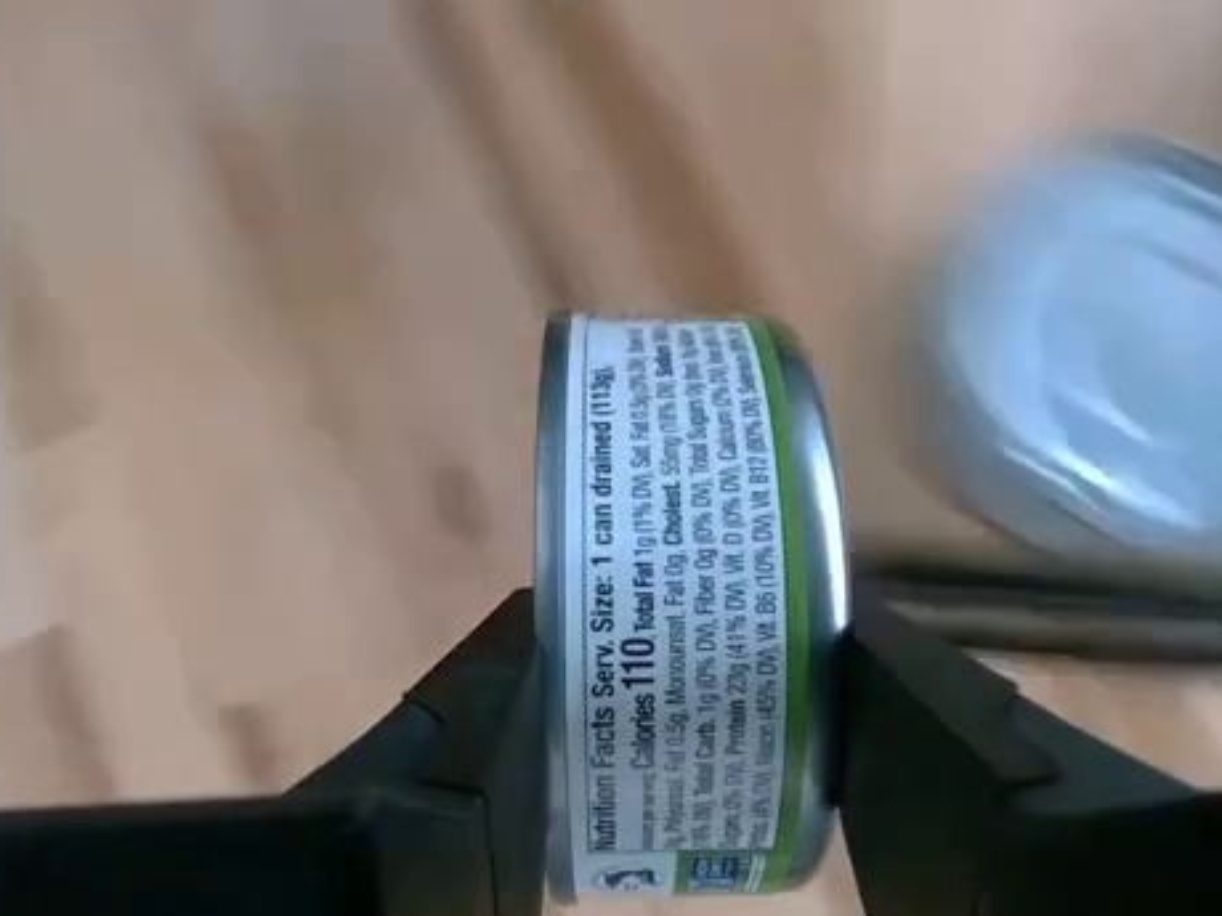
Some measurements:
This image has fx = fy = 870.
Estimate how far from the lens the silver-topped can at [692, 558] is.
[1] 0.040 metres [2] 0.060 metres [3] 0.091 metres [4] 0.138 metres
[3]
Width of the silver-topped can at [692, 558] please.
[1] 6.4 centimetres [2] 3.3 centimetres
[2]
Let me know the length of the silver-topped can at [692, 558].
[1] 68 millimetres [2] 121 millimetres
[1]
